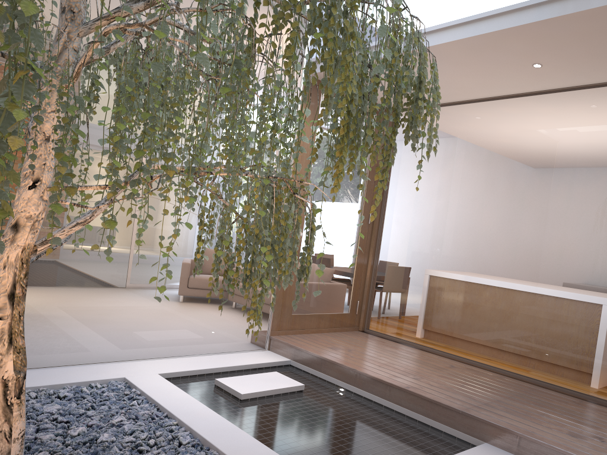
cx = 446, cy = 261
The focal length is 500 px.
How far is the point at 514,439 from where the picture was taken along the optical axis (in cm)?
293

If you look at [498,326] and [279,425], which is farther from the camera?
[498,326]

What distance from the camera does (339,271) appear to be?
5.23m

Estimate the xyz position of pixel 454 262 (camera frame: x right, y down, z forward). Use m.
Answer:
(0.10, 0.01, 4.78)

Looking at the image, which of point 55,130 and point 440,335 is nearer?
point 55,130

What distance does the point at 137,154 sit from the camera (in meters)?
1.13

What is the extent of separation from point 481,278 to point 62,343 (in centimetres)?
321

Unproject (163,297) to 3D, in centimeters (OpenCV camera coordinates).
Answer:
(-221, 29, 394)

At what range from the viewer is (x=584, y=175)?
3.99 meters

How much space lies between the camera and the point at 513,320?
4.31m

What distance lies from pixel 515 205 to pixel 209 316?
2778 millimetres

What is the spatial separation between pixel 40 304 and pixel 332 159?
112 inches

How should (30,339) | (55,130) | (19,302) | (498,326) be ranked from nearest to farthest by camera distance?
(55,130) < (19,302) < (30,339) < (498,326)

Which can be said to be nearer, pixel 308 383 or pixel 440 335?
pixel 308 383

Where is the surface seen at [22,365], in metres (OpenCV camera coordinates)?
(-1.24, 0.31, 1.47)

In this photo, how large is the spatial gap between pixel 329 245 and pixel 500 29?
9.01ft

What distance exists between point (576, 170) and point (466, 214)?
3.72ft

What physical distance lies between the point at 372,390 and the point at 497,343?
1224 millimetres

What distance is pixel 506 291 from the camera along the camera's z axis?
4379mm

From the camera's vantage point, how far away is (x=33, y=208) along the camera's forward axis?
4.74 feet

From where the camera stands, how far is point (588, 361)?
3848 mm

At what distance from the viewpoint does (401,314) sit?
205 inches

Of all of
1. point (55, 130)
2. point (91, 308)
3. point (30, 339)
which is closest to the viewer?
point (55, 130)
